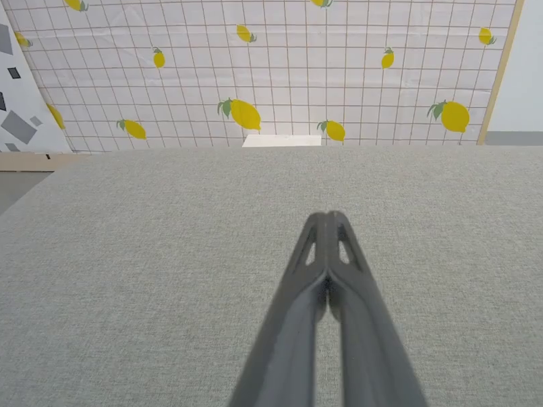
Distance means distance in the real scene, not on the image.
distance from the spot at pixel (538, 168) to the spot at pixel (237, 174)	35.9 cm
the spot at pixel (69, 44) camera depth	92.0 cm
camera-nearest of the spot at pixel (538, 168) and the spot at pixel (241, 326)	The spot at pixel (241, 326)
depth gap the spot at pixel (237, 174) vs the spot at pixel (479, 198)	9.4 cm
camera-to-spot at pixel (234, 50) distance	85.8 cm
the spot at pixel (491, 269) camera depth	24.1 cm
